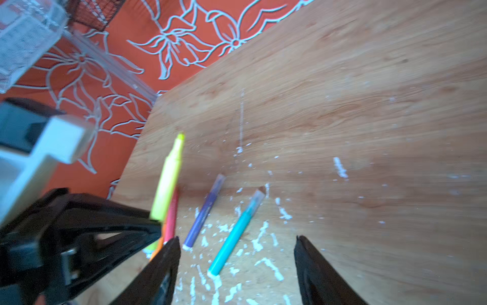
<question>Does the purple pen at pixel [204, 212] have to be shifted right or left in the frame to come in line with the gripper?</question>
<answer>right</answer>
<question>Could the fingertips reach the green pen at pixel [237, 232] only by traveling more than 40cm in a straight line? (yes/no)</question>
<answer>no</answer>
